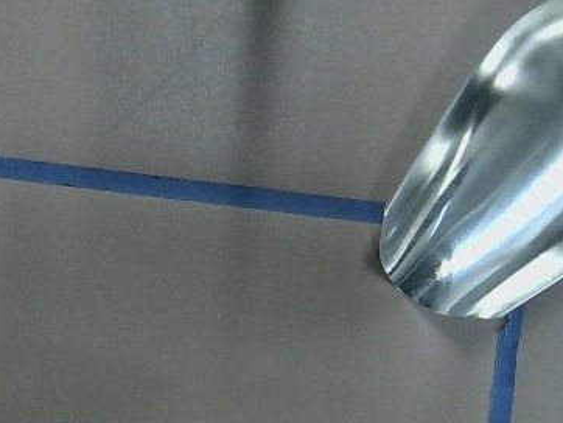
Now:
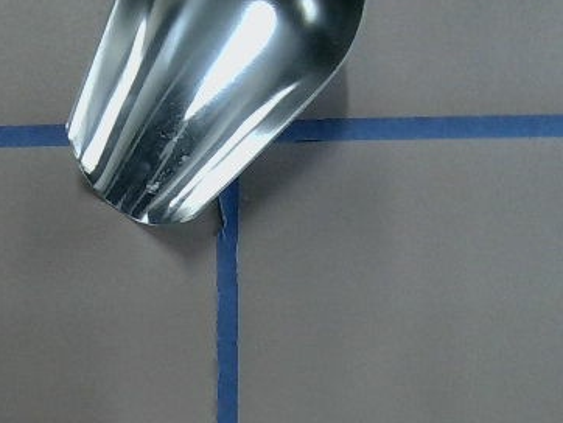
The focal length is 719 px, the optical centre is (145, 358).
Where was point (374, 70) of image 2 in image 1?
out of view
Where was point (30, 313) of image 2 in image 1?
[297, 384]
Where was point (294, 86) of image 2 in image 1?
out of view
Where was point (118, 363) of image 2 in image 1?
out of view
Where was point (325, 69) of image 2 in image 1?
out of view
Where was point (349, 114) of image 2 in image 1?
out of view
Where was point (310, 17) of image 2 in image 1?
out of view
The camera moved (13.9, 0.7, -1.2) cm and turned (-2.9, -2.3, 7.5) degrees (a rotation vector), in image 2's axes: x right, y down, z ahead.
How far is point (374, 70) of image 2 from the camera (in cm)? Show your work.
Same point in image 1: out of view, so can't triangulate
Depth ≈ 32.7 cm
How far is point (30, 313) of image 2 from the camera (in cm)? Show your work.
Same point in image 1: (297, 384)
Lens distortion: small
With the camera's turn undone = (297, 384) rotated by (2.9, 2.3, -7.5) degrees = (327, 326)
Shift in x = 327 - 30 = 297 px
Pixels from centre = 327 - 145 = 182 px
Depth = (focal length · move right - pixels from centre · move ahead) / shift = (719 · 13.9 - 182 · (-1.2)) / 297 = (9994.1 - (-218.4)) / 297 = 10212.5 / 297 = 34.4 cm
